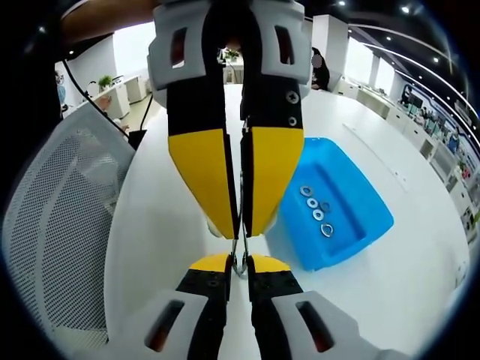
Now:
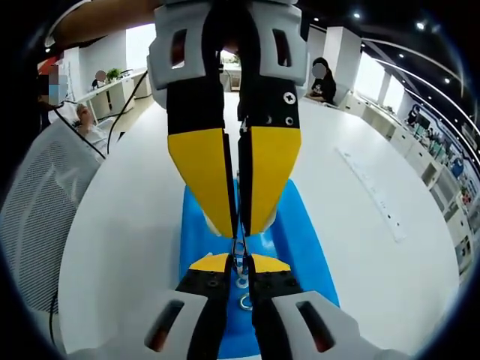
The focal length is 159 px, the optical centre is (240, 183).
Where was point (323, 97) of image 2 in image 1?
[318, 84]
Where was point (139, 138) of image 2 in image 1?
hidden
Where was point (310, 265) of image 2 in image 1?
[360, 192]
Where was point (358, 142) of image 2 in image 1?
[359, 120]
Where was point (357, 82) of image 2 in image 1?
[347, 67]
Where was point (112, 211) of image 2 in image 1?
[172, 183]
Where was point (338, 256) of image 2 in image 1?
hidden
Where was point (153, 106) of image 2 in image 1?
hidden
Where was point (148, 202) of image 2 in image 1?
hidden
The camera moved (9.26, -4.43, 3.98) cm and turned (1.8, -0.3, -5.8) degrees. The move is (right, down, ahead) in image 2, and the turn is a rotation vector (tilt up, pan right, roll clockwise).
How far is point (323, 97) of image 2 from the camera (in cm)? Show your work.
In image 1: (318, 84)
Lens distortion: too large to triangulate
Depth by eye ≈ 166.5 cm
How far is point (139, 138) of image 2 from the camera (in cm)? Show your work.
In image 1: hidden, so can't triangulate
Depth by eye ≈ 32.0 cm
